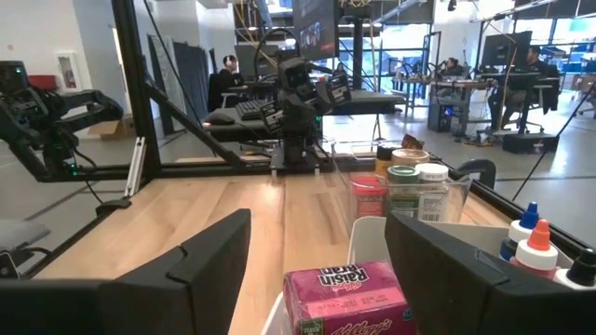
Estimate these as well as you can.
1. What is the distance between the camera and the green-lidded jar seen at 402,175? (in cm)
40.6 centimeters.
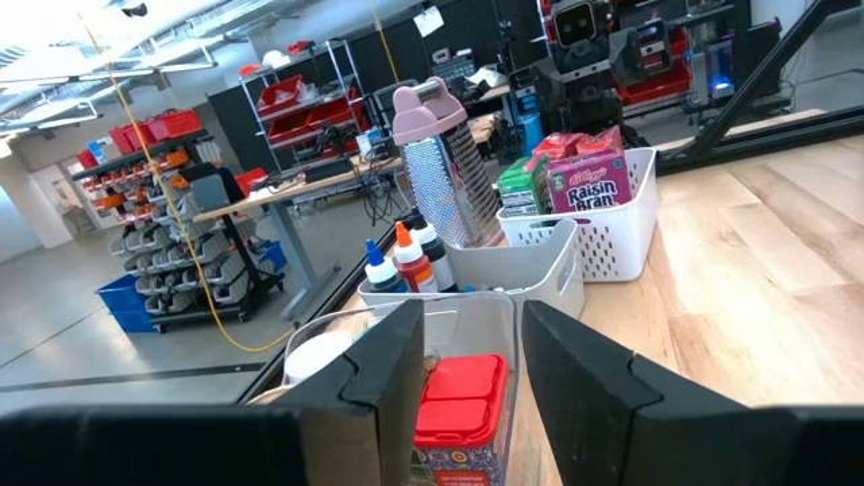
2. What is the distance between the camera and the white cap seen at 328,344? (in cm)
28.1 centimeters.
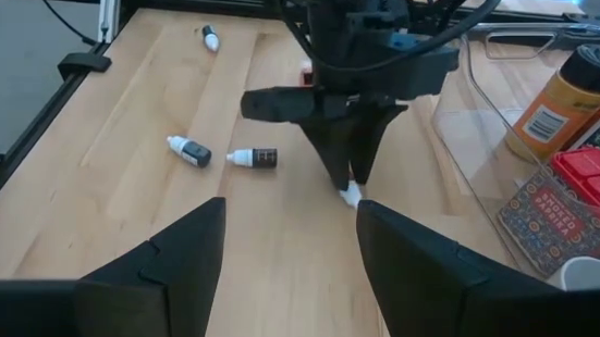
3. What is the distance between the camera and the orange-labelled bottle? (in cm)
30.7 centimeters.
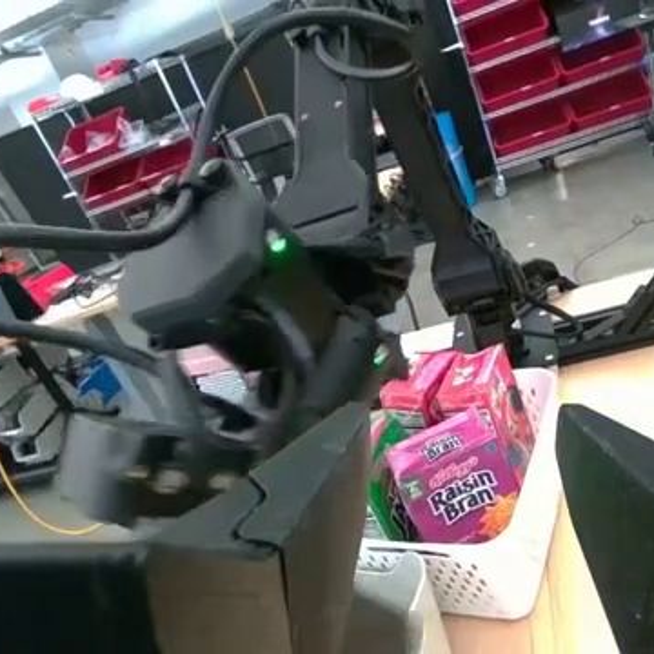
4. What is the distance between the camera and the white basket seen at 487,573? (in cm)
38.0 centimeters.
